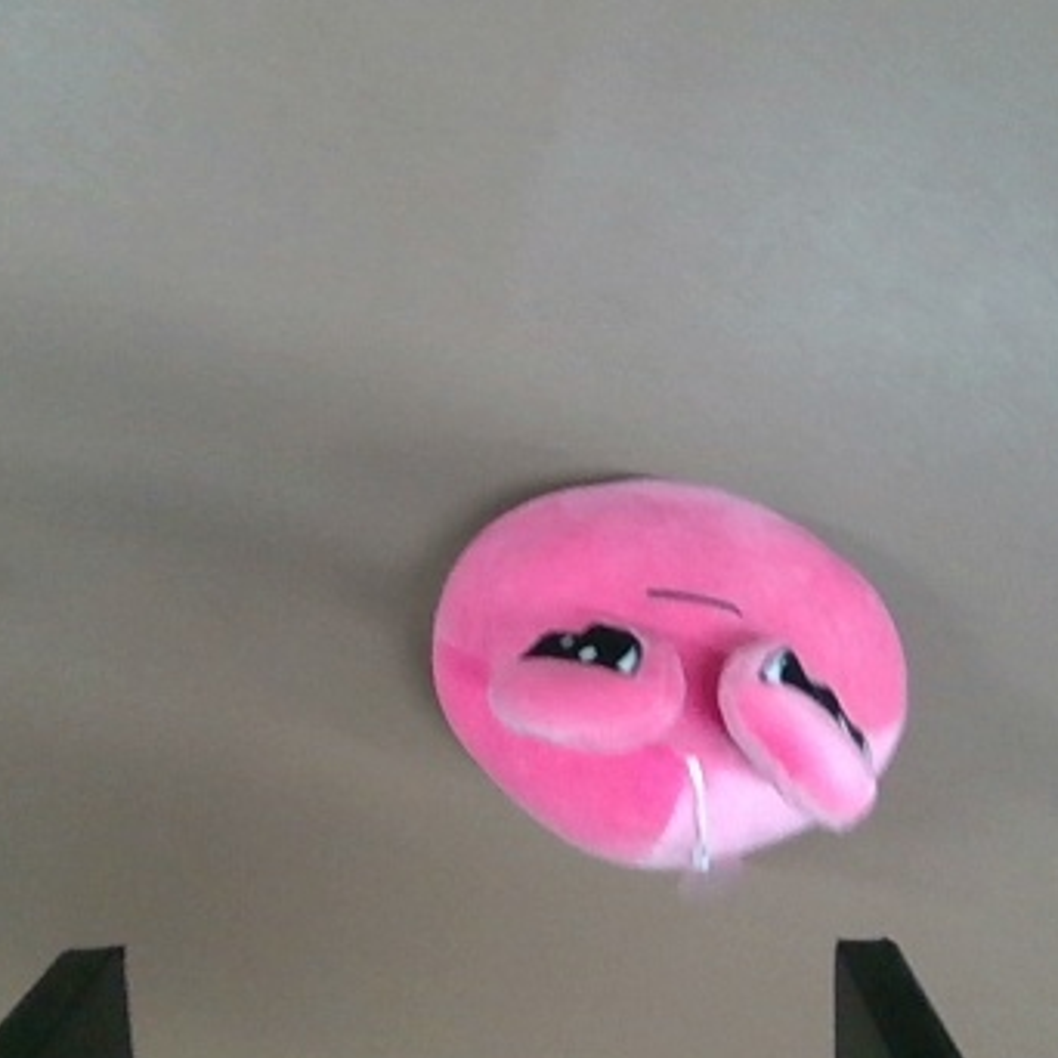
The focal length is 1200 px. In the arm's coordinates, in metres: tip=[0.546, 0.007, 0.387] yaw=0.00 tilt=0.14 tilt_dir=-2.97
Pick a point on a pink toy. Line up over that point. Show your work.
Pink toy: pixel (669, 672)
Spot straight below the gripper: (626, 591)
Error right in the image ~ 0.017 m
Error up in the image ~ -0.017 m
Image right, in the arm's axes = (cos(yaw), sin(yaw)) = (cos(0.00), sin(0.00)) = (1.000, 0.000)
Image up, in the arm's axes = (-sin(yaw), cos(yaw)) = (0.000, 1.000)
Move = error right * image right + error up * image up = 0.017 * (1.000, 0.000) + (-0.017) * (0.000, 1.000) = (0.017, -0.017) m
Goal = tip + move = (0.546, 0.007) + (0.017, -0.017) = (0.563, -0.010) m
Distance to move = sqrt(0.017**2 + (-0.017)**2) = 0.024 m
Lined up already (within 0.02 m)? 0.024 >= 0.02, so no
